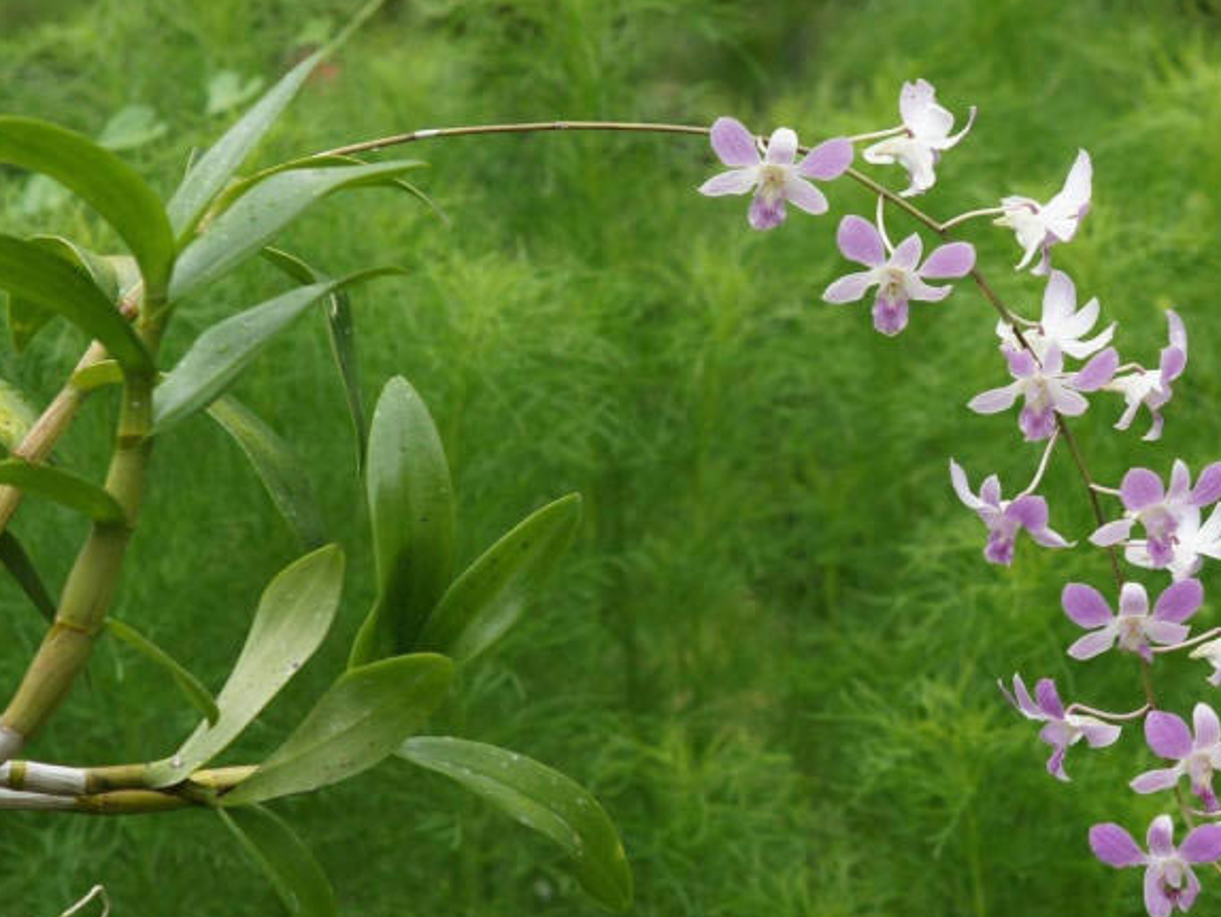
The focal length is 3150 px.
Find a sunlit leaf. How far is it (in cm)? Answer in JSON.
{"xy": [407, 522], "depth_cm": 90.5}
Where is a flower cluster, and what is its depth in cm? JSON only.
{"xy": [1124, 535], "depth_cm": 90.9}
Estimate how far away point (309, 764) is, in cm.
87.4
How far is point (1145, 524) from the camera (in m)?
0.920
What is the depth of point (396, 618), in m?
0.915
